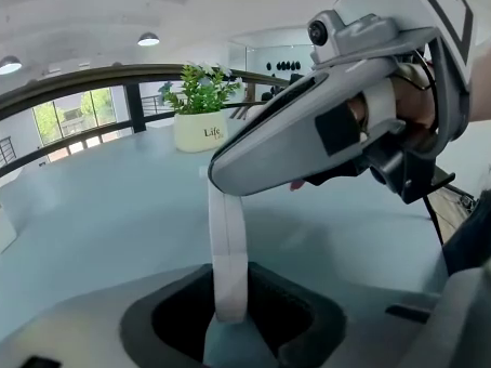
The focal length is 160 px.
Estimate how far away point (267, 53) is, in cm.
364.9
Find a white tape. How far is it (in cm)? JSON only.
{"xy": [228, 234], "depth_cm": 9.6}
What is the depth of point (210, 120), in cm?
32.6
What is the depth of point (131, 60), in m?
3.682
